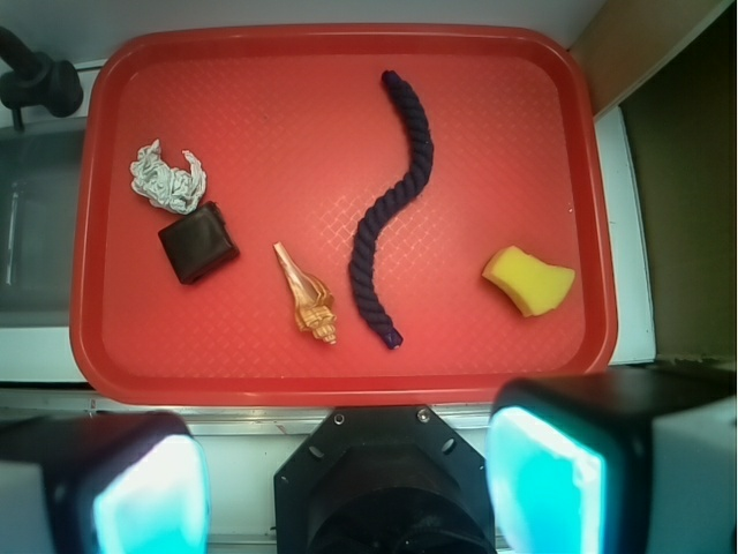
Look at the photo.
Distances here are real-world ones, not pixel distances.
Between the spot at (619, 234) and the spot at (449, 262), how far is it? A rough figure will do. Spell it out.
One hundred forty-nine millimetres.

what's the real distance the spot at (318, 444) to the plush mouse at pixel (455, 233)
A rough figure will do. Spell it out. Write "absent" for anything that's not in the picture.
absent

